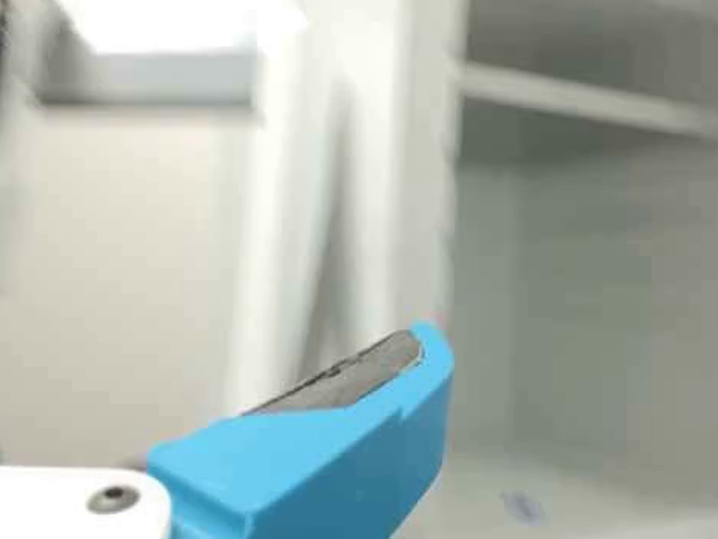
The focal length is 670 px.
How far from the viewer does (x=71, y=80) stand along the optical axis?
1.183ft

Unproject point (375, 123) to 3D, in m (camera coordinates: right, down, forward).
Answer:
(0.008, -0.074, 0.341)

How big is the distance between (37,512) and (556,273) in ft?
1.993

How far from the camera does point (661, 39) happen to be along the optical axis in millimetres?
535

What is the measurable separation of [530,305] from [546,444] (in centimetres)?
14.1

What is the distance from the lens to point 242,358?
323mm

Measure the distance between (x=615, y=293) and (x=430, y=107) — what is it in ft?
1.022

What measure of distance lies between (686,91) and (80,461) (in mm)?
1048

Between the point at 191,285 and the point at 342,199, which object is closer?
the point at 342,199

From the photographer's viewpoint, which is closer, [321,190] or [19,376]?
[321,190]

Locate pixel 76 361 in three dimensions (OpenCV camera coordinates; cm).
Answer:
(-48.0, 15.6, 113.5)

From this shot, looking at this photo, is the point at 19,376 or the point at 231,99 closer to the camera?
the point at 231,99

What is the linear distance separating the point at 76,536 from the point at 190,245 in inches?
43.41

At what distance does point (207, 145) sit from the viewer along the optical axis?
1.129 metres

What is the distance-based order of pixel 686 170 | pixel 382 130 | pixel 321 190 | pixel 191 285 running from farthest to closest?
pixel 191 285 > pixel 686 170 > pixel 321 190 > pixel 382 130

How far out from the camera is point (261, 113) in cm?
34.2

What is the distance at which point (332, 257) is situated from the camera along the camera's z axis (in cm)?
37.8

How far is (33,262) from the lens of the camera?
3.745 ft

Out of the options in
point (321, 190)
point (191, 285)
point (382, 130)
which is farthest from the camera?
point (191, 285)

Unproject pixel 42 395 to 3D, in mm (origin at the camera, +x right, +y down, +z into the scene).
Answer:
(-537, 213, 1136)

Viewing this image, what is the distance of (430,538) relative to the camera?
1.242ft

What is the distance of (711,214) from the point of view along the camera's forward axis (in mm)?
508

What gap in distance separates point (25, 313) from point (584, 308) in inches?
36.97
